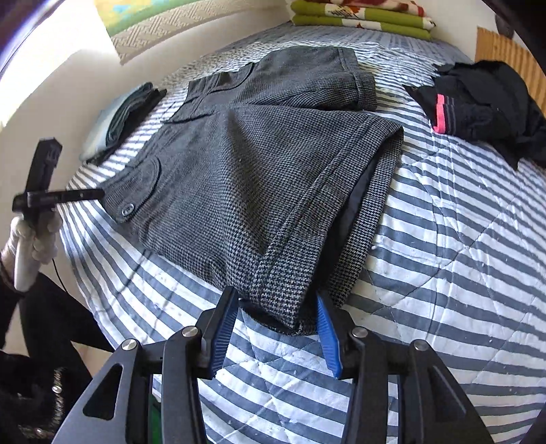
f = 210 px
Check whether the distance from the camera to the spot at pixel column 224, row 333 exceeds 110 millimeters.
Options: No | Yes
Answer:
No
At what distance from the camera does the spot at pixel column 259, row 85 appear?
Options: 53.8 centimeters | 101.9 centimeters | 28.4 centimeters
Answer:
28.4 centimeters
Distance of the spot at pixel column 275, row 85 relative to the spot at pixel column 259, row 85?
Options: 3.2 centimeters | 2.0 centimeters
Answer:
3.2 centimeters
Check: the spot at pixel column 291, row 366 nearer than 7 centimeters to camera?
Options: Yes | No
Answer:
No
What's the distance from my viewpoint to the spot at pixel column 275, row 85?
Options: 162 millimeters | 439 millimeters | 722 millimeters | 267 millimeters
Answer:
267 millimeters
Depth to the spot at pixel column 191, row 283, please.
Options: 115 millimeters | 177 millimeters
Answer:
177 millimeters
